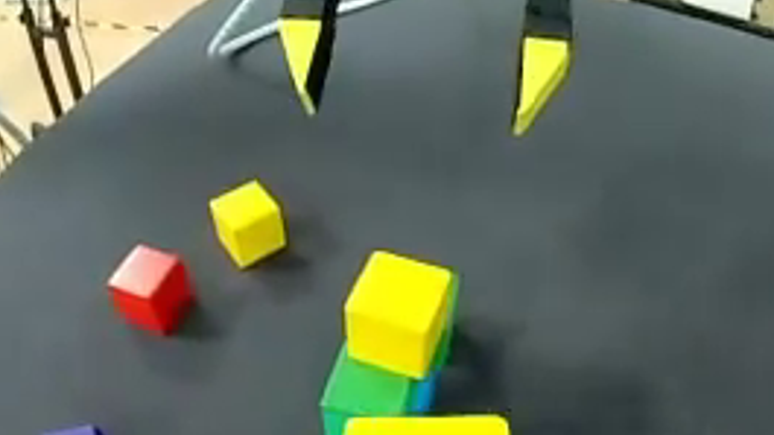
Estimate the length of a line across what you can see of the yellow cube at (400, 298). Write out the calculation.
Physical size ≈ 4.1 cm
Edge pixels: (378, 367), (413, 262)
Size in pixels = √((413 − 378)² + (367 − 262)²) = 111 px
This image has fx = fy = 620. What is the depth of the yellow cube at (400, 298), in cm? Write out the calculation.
Distance = focal length × physical size / size in pixels = 620 × 4.1 / 111 = 22.9 cm
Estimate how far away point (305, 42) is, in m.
0.250
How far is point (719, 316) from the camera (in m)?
0.329
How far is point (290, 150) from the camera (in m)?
0.412
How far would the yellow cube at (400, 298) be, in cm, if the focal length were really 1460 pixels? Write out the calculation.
Distance = focal length × physical size / size in pixels = 1460 × 4.1 / 111 = 53.9 cm
